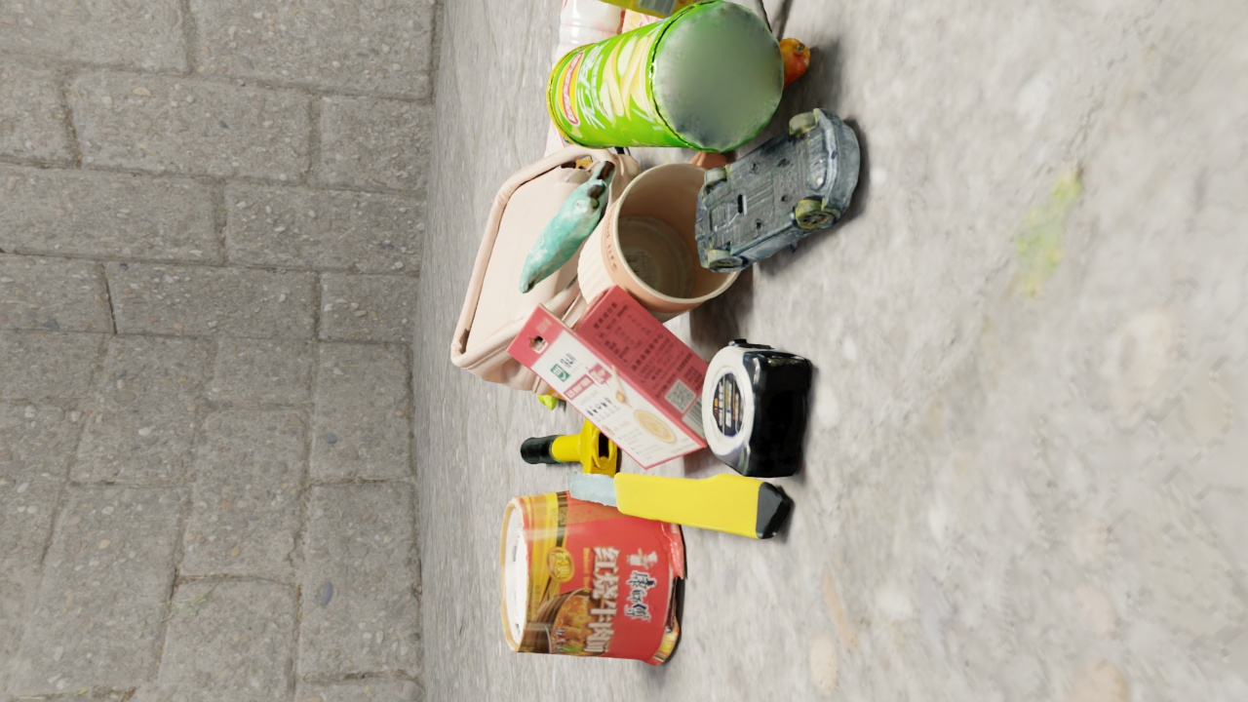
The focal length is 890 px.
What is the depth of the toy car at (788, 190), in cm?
45.9
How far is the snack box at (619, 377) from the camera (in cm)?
56.2
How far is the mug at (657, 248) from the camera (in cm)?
56.5
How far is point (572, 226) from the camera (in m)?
0.615
